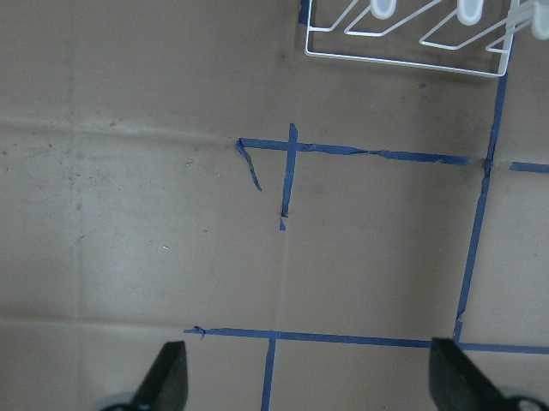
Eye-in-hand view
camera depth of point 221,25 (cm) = 43.7
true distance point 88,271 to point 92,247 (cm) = 3.1
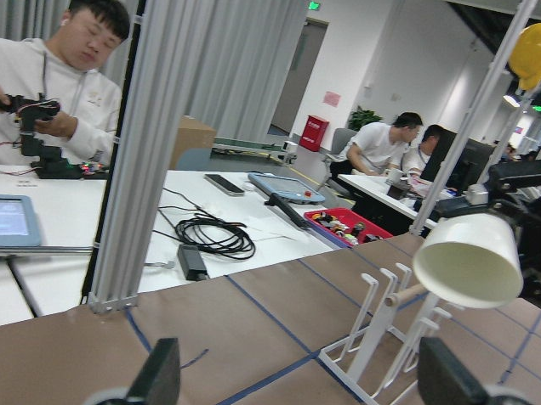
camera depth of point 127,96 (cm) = 45.2
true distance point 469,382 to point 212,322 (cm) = 43.4
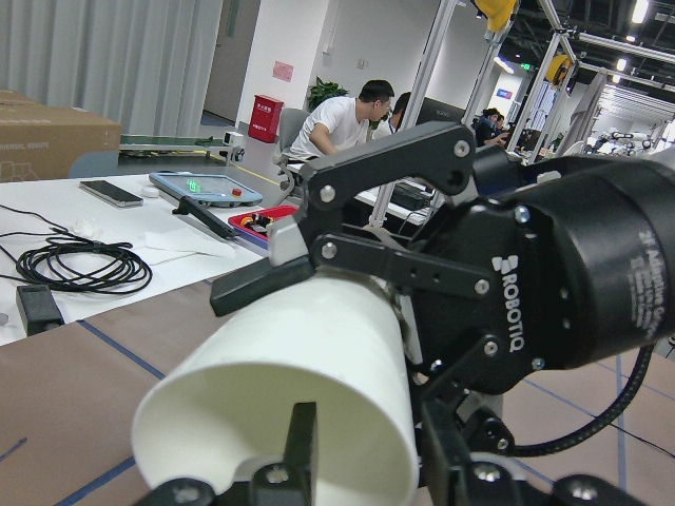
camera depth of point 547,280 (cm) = 18.0
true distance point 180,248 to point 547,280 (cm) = 104.5
